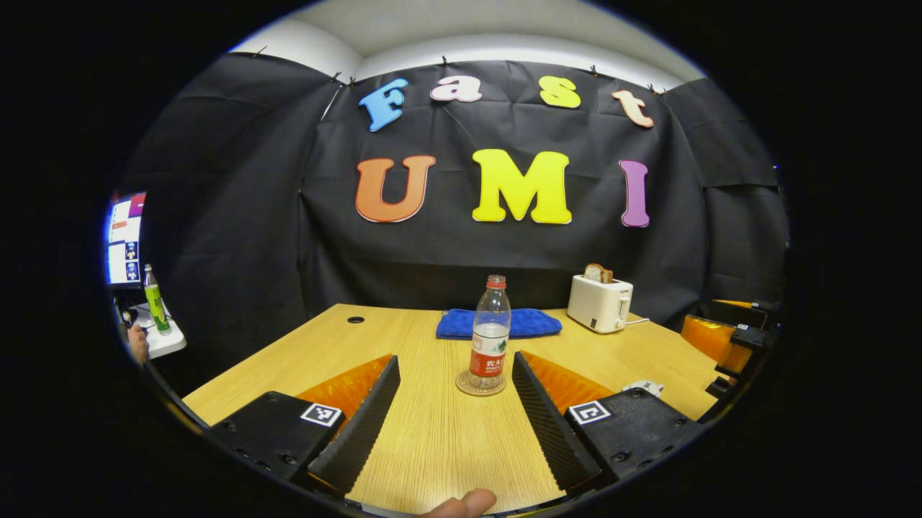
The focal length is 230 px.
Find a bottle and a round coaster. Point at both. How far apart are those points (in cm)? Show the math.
Bottle: pixel (494, 314), depth ≈ 33.0 cm
Round coaster: pixel (462, 383), depth ≈ 35.3 cm
Gap in the image plane ≈ 16.5 cm
Depth gap = 35.3 - 33.0 = 2.3 cm
Straight-line distance = √(gap in the image plane² + depth gap²) = √(16.5² + 2.3²) = 16.7 cm
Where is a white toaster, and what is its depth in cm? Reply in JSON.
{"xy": [600, 301], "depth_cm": 53.8}
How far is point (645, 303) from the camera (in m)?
0.653
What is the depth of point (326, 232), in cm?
75.1
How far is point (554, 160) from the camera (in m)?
0.691
